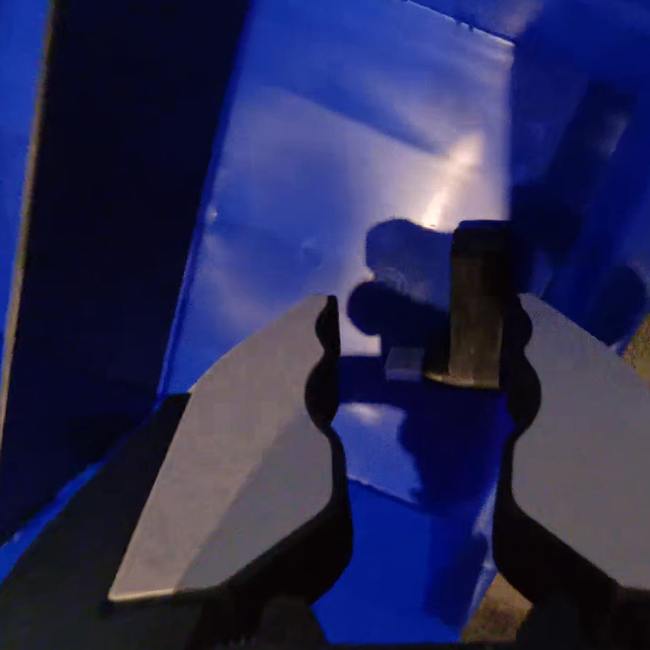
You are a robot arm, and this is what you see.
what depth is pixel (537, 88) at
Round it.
around 15 centimetres
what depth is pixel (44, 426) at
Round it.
around 17 centimetres
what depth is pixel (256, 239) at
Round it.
around 20 centimetres
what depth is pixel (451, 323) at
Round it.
around 16 centimetres
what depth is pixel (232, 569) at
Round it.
around 7 centimetres
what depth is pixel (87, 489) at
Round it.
around 8 centimetres
